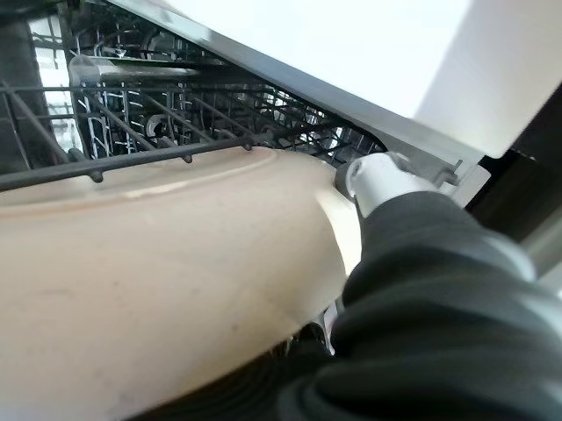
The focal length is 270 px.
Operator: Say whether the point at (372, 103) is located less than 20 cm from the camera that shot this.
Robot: Yes
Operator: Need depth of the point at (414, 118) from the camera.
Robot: Its depth is about 9.5 cm.
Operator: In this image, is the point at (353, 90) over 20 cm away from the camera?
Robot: No
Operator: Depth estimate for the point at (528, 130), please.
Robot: Roughly 7.8 cm from the viewpoint.
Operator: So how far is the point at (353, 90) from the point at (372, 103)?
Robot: Roughly 0.9 cm in a straight line.
